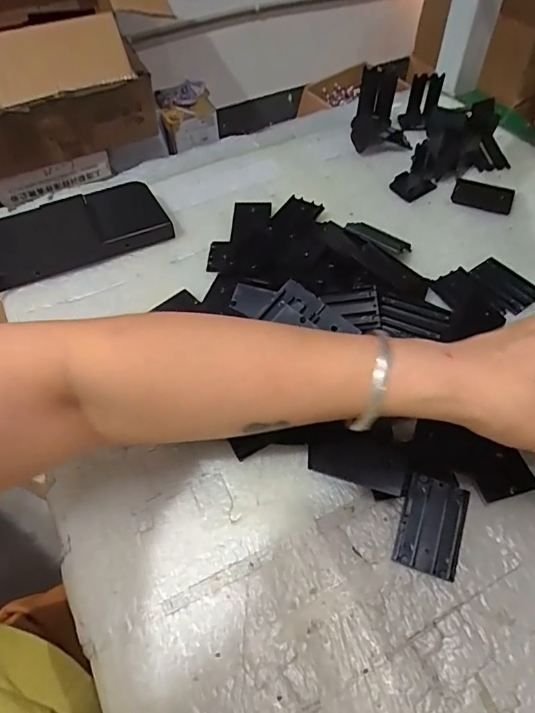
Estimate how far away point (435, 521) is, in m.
0.293
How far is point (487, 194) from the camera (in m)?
0.473
